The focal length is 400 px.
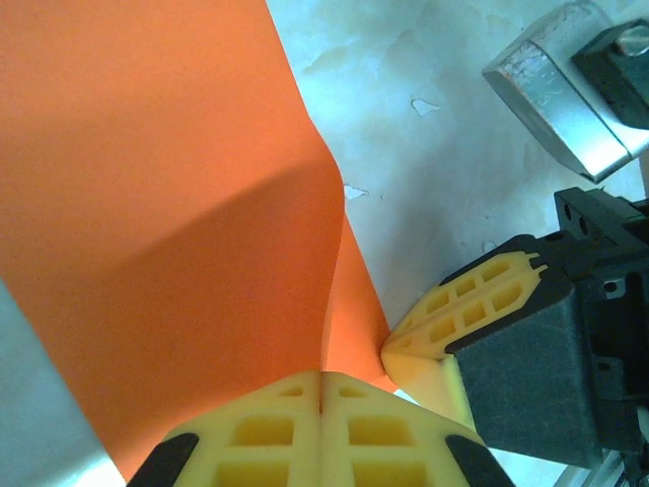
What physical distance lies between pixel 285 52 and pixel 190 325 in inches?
3.64

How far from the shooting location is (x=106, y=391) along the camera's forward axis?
0.344ft

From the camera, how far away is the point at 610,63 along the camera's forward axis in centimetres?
8.2

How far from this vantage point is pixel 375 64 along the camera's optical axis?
15.2cm

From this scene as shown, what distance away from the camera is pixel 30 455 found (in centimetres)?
9.6

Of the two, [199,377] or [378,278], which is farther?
[378,278]

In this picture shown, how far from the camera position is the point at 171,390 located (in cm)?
11.4

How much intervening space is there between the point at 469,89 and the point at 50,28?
159 millimetres

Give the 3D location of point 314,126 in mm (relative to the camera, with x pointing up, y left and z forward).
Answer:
(42, 1, 138)

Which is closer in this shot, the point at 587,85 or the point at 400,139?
the point at 587,85

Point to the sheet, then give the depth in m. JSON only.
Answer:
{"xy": [152, 203], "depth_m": 0.111}

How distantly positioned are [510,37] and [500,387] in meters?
0.171

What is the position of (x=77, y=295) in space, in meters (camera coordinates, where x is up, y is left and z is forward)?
(-0.012, 0.062, 0.101)

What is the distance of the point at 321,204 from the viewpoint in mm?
139

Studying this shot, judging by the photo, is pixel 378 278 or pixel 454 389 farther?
pixel 378 278

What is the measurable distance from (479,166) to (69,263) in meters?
0.166

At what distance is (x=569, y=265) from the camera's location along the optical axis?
0.370 ft

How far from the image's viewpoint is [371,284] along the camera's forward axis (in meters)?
0.151
